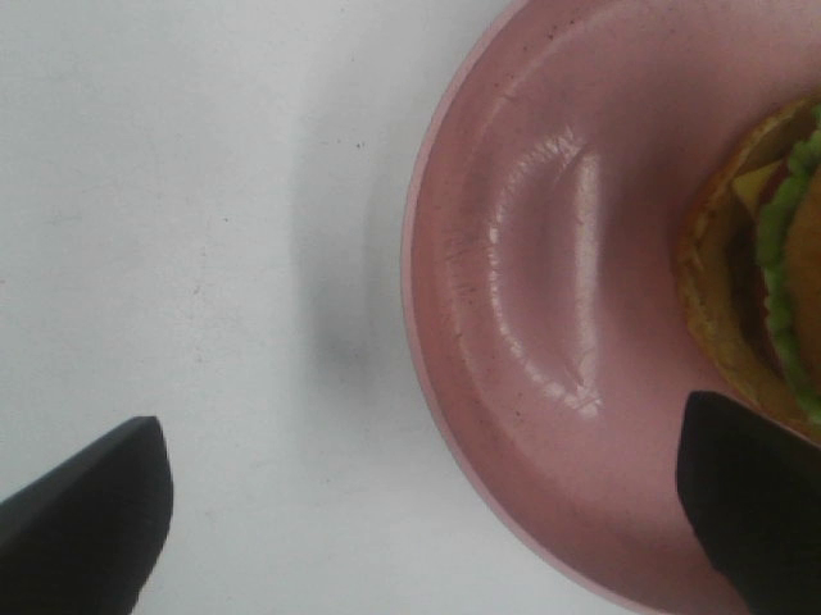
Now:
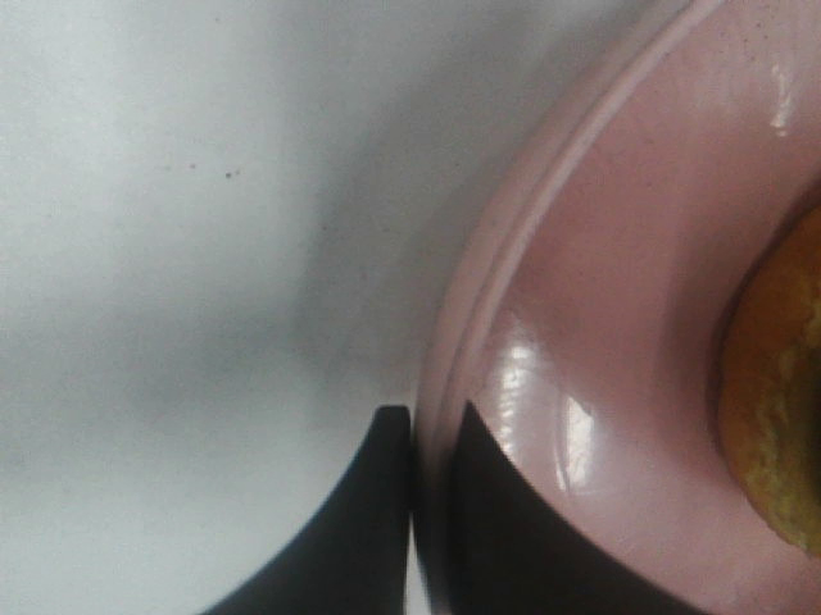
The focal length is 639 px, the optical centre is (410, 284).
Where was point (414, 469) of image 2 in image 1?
on the gripper
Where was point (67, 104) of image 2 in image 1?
[263, 107]
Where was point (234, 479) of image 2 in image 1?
[349, 342]
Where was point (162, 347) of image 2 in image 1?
[307, 247]
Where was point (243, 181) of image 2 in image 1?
[353, 146]
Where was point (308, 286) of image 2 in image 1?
[393, 212]
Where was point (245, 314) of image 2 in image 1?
[355, 229]
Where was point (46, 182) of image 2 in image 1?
[251, 149]
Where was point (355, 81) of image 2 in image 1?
[418, 86]
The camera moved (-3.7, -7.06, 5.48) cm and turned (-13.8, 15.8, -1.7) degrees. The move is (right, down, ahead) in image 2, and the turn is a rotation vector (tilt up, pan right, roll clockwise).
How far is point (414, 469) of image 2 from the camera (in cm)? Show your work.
Match in image 1: it moves with the camera, so can't triangulate
Depth ≈ 9.6 cm
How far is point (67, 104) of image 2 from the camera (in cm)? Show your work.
Match in image 1: (263, 107)
Lens distortion: small
With the camera's turn undone = (263, 107) rotated by (13.8, -15.8, 1.7) degrees = (38, -118)
Parallax in y = -118 - 104 = -222 px
Pixels from centre = -118 - 284 = -402 px
Depth = (focal length × move down - pixels from centre × move ahead) / parallax = (639 × (-7.06) - (-402) × 5.48) / (-222) = (-4511.34 - (-2202.96)) / (-222) = -2308.38 / (-222) = 10.4 cm
